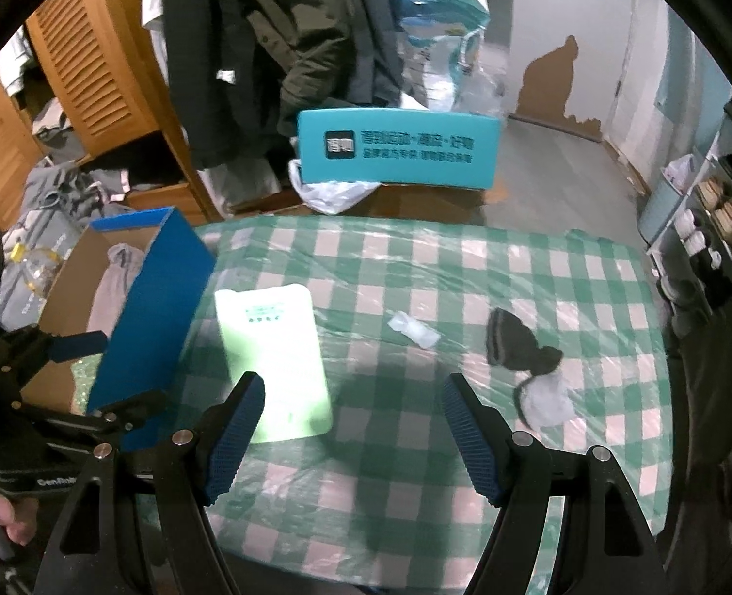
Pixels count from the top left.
Order the green checked tablecloth seen at (462, 279) and the knotted black sock seen at (515, 343) by distance to the camera: which is closest?
Answer: The knotted black sock.
Taking depth into account, what's the distance between the pale grey sock seen at (546, 400) and the knotted black sock seen at (515, 343)?
Answer: Around 6.5 cm.
If I'm looking through this camera, how far away is the pale grey sock seen at (546, 400)?
Answer: Around 22.4 cm.
